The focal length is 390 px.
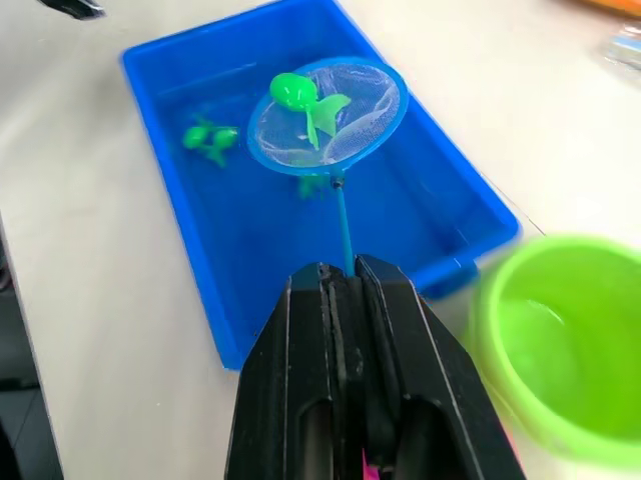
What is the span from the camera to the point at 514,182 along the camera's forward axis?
312 mm

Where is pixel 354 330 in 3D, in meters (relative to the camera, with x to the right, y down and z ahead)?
(0.006, 0.016, 0.067)

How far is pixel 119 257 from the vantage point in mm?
303

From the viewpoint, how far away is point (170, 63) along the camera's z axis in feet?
1.08

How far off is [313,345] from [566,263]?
21.3cm

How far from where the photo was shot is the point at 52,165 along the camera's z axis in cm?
35.5

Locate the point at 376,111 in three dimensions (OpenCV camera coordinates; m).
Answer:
(0.026, -0.059, 0.183)

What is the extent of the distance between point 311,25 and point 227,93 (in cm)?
9.7

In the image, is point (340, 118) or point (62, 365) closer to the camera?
point (340, 118)

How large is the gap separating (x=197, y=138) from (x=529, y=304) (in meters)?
0.28

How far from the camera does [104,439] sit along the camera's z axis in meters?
0.24

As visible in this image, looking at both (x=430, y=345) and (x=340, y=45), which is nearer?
(x=430, y=345)

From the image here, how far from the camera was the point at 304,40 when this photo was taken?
35.7cm

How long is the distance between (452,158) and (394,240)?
2.75 inches

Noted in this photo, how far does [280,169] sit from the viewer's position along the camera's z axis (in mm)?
186

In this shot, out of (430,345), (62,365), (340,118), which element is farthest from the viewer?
(62,365)

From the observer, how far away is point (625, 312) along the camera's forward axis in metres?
0.21
